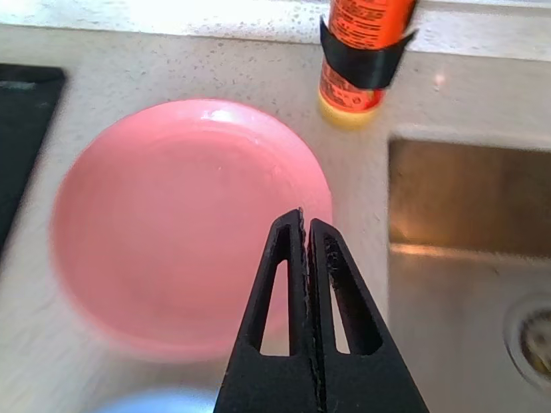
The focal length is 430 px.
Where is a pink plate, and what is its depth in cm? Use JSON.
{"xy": [182, 181], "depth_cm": 34.0}
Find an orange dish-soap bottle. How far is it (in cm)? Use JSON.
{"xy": [363, 40], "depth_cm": 28.7}
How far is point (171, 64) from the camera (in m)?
0.40
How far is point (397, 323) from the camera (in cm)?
50.2
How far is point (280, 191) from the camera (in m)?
0.33
